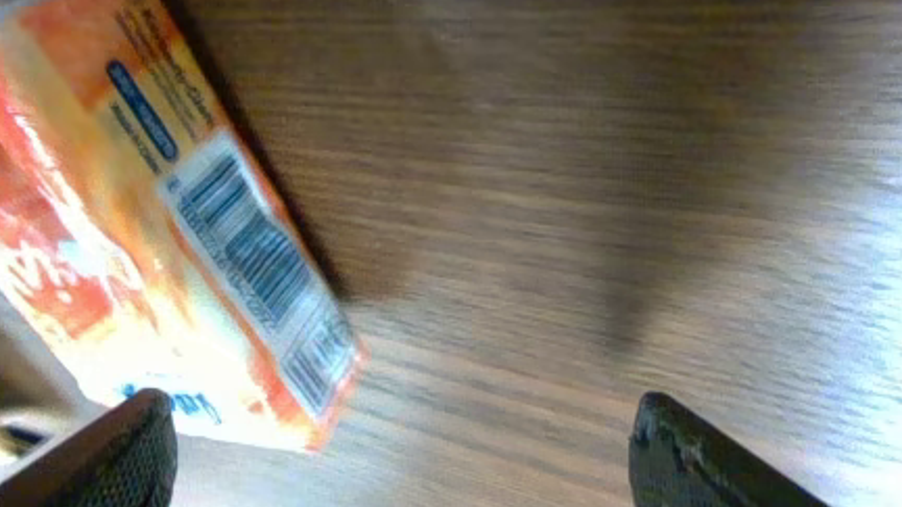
In the plane perpendicular to the gripper's axis, the tool must move to align with the packet at (51, 122) by 0.04 m to the left and 0.04 m up.
